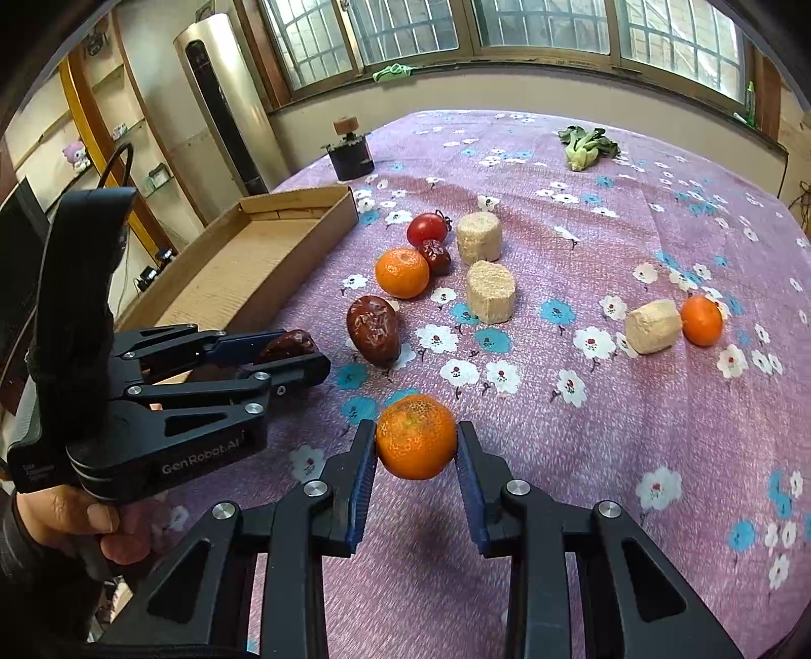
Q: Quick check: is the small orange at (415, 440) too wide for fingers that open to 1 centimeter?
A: yes
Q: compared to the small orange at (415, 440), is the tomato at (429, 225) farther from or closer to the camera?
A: farther
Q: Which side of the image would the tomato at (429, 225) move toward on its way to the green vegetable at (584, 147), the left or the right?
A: right
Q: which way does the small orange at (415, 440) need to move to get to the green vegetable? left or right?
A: right
